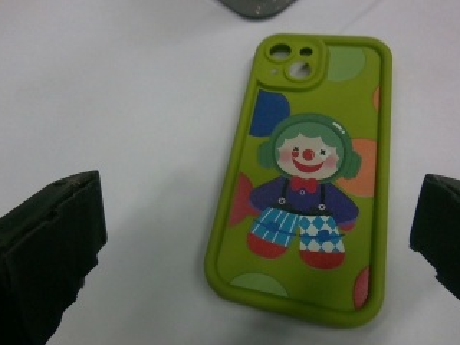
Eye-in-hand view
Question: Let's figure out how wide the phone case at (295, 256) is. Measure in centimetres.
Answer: About 7.4 cm across.

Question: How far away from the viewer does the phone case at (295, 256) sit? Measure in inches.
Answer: 5.3 in from the camera.

